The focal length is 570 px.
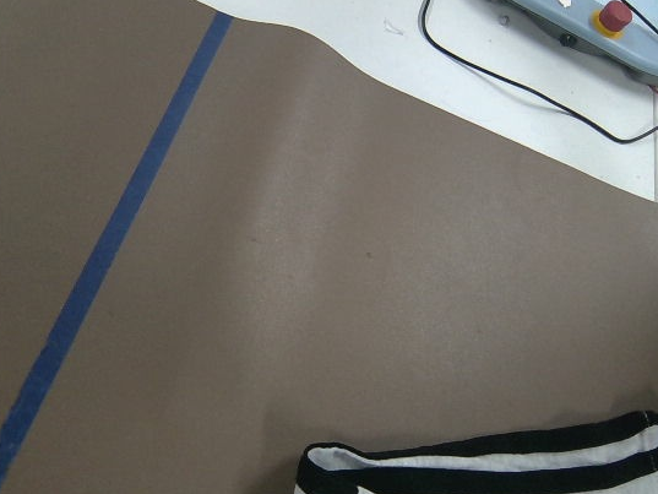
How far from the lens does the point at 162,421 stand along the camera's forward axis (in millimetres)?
240

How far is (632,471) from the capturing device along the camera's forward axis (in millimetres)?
299

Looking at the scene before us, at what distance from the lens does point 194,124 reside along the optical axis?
30.3 cm

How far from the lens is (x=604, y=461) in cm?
29.6

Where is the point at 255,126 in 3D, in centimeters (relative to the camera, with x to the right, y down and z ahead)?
(-4.1, -6.6, 31.4)

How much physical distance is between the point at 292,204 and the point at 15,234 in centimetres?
13.2

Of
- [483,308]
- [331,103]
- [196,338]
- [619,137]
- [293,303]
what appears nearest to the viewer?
[196,338]

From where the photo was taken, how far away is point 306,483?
230 millimetres

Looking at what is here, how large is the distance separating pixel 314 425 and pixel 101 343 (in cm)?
10.1

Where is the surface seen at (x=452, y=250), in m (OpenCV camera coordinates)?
(0.069, 0.002, 0.322)

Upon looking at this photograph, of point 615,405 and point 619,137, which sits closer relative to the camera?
point 615,405

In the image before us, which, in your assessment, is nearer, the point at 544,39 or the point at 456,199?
the point at 456,199

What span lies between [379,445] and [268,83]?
20.5 centimetres

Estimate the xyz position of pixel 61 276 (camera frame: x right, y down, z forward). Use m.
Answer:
(-0.119, 0.013, 0.251)

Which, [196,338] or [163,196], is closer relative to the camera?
[196,338]

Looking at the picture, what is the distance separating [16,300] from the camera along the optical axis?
0.241 metres

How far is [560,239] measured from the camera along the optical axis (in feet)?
1.146

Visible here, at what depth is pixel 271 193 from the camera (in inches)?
11.83

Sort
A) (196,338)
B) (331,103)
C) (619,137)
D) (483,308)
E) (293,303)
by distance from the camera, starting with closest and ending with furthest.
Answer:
(196,338) < (293,303) < (483,308) < (331,103) < (619,137)

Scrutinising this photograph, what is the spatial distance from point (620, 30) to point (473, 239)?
0.375 m

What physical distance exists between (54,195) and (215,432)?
0.132m

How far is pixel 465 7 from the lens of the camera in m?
0.574

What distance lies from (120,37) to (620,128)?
480mm
